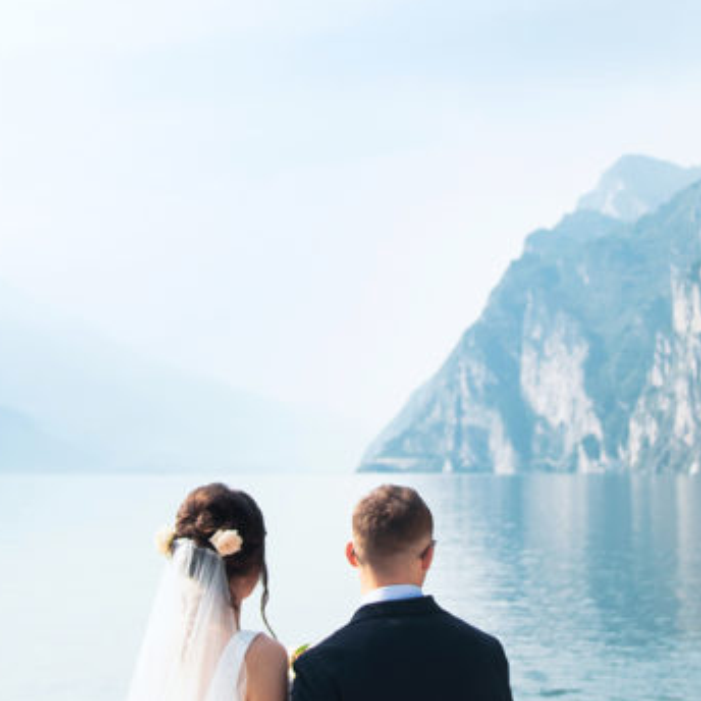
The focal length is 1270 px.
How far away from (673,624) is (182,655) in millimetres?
51935

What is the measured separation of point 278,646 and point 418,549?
0.69 metres

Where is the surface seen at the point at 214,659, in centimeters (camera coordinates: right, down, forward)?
(-59, 134, 566)

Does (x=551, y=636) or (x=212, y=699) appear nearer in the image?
(x=212, y=699)

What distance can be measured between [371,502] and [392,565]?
0.87ft

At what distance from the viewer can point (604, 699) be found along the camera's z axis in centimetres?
3905

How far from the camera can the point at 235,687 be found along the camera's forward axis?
542 cm

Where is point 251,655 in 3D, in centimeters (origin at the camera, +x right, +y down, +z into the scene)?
(-41, 126, 536)

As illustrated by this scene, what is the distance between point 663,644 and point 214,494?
46.5 m

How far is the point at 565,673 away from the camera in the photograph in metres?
43.5

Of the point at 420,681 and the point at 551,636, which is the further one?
the point at 551,636

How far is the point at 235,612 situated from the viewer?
5672 mm

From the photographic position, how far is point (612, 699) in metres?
39.0

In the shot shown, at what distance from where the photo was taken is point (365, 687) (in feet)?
16.4

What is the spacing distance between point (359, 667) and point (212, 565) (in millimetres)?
924

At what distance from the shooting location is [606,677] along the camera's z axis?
4266 centimetres

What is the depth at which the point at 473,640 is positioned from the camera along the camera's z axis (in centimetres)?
521

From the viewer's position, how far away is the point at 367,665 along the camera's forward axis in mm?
5010

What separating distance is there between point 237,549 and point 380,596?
0.68 meters

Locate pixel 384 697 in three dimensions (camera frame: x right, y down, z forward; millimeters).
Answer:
(131, 1345, 5039)
